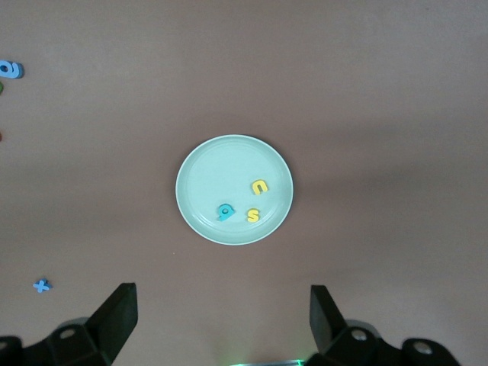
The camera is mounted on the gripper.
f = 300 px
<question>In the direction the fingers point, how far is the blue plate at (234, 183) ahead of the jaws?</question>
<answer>About 358 millimeters</answer>
